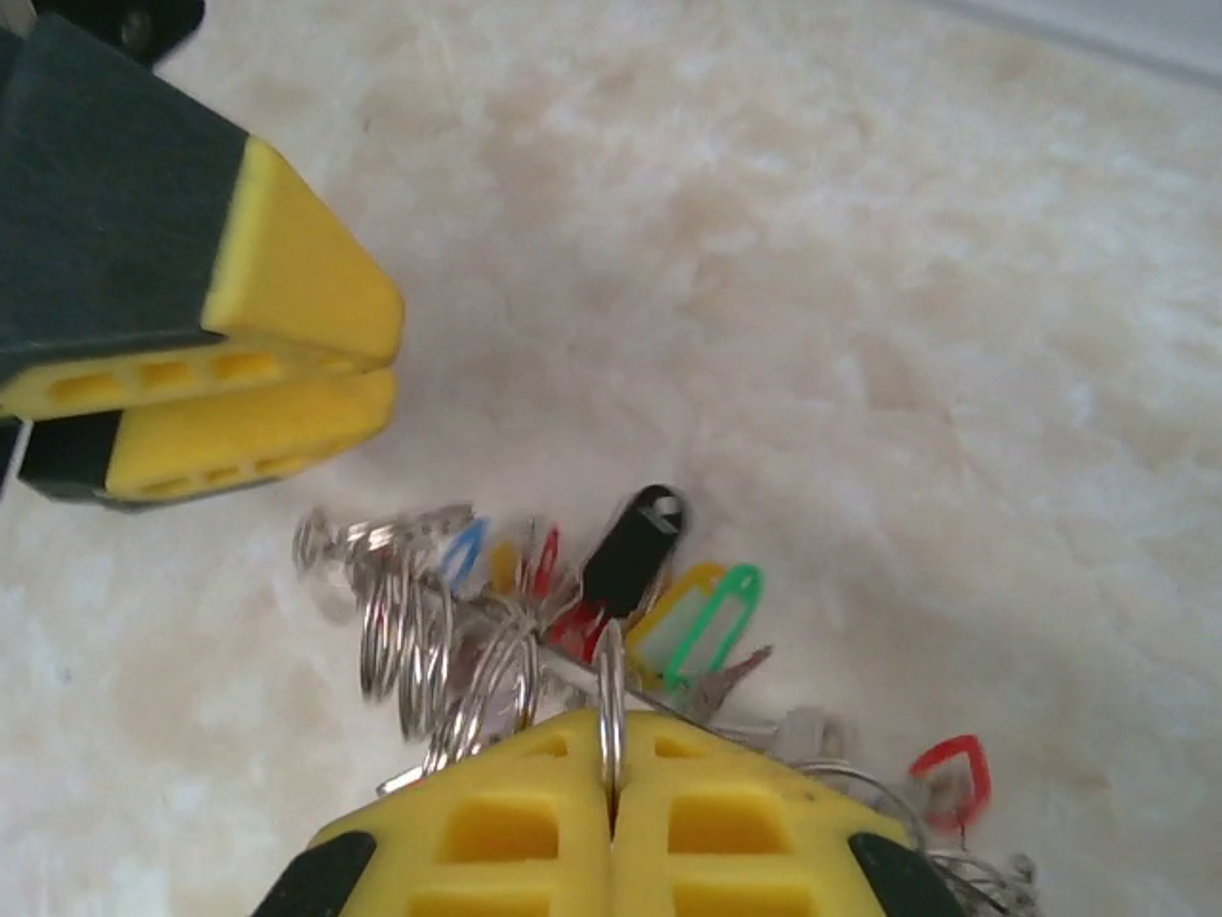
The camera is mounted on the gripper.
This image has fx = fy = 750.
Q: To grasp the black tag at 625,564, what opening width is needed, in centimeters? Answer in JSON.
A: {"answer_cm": 2.2}
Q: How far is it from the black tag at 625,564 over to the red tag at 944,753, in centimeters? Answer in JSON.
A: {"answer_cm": 11.4}
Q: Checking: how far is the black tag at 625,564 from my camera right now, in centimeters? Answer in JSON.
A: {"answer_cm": 25.3}
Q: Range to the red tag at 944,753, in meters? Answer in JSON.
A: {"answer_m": 0.226}
